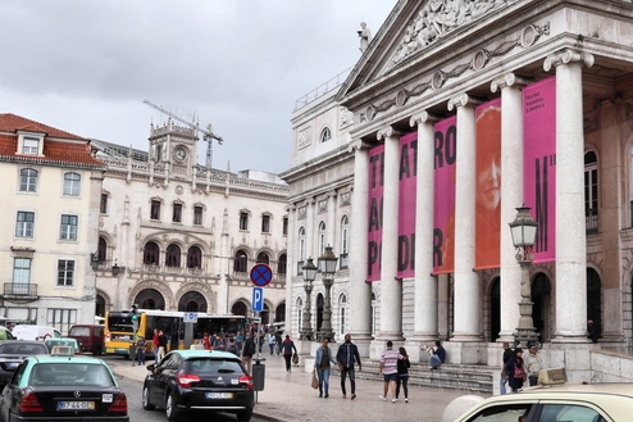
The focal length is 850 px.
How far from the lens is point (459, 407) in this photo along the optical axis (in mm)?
11469

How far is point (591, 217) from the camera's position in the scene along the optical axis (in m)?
29.3

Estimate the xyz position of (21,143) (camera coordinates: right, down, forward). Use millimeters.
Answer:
(-20566, -4808, 63353)

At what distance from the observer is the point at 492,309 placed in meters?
35.0

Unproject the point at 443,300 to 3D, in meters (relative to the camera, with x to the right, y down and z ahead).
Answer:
(5.61, 3.94, 36.91)

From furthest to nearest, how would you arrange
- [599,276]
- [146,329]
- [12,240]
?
1. [12,240]
2. [146,329]
3. [599,276]

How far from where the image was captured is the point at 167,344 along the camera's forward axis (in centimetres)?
4419

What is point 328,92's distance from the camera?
171ft

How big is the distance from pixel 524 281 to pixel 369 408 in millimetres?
5652

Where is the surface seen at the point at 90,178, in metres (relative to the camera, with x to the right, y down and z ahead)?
(-16.13, -2.33, 64.33)

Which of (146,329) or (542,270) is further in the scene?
(146,329)

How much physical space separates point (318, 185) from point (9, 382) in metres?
37.5

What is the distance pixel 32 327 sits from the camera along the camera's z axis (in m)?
46.8

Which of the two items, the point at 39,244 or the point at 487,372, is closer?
the point at 487,372

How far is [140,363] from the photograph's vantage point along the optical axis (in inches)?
1760

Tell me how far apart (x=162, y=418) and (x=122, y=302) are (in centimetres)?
5691

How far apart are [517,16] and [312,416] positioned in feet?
49.0

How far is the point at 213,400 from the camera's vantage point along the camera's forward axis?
1790 centimetres

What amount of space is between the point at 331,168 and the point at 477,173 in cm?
2209

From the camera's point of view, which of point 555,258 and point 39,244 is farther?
point 39,244

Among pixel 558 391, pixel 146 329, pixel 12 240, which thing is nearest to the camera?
pixel 558 391

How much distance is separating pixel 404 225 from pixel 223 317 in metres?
24.4

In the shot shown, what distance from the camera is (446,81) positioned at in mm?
30708
